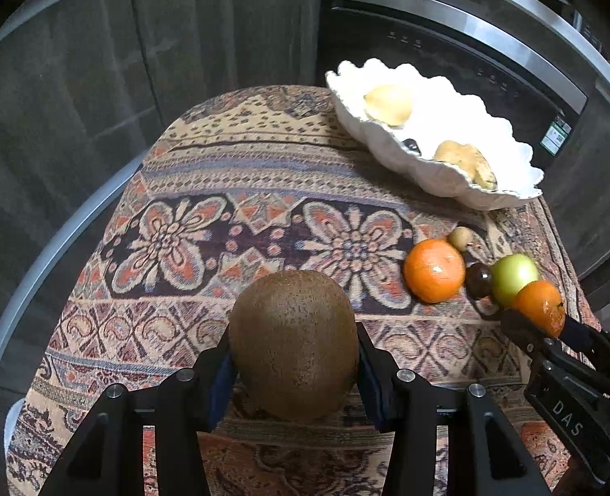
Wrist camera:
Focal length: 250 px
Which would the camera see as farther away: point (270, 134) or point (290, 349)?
Point (270, 134)
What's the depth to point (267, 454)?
108 millimeters
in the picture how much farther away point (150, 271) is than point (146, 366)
37 millimeters
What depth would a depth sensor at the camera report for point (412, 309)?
166 millimeters
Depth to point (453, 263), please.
153 millimeters
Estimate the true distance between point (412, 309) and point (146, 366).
189 millimeters
